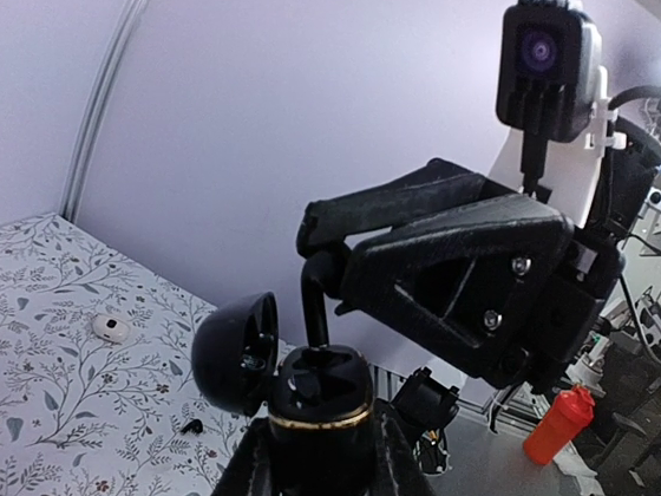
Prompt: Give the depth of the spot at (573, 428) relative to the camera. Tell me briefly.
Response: About 63.7 cm from the camera.

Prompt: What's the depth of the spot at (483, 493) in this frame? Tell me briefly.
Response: 53.8 cm.

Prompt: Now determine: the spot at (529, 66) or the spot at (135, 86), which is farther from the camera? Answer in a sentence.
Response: The spot at (135, 86) is the farther one.

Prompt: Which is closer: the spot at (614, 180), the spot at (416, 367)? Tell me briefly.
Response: The spot at (614, 180), I think.

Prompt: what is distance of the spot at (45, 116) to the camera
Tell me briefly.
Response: 58.0 cm.

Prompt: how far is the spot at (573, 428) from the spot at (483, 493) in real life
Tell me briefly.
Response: Roughly 25.0 cm in a straight line.

